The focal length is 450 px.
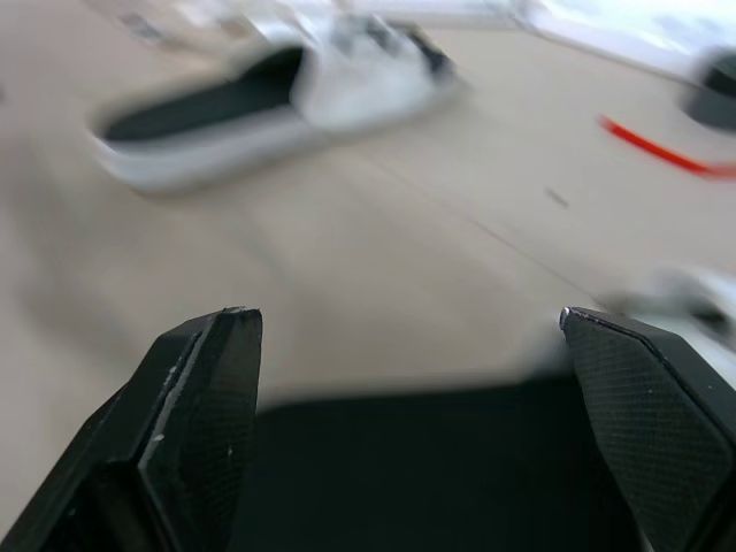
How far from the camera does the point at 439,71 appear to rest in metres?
0.335

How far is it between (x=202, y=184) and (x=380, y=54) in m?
0.146

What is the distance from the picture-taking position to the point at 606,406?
0.276 feet

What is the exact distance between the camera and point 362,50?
300mm

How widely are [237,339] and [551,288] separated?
0.190 m

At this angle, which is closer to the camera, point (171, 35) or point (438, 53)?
point (438, 53)

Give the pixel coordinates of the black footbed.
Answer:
(415, 460)

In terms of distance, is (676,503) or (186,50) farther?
(186,50)

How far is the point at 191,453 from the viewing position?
0.198ft

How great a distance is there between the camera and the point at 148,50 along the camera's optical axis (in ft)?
1.388

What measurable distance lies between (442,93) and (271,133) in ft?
0.492

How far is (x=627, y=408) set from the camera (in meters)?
0.077

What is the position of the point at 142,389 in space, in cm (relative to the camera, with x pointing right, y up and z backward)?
(-3.2, -1.6, -6.2)

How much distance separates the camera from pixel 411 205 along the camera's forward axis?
0.921 feet

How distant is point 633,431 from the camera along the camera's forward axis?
0.247ft

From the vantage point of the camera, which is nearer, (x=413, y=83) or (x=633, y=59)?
(x=413, y=83)

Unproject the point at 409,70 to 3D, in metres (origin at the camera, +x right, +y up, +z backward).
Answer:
(0.028, 0.143, -0.314)

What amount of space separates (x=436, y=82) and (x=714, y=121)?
0.786ft
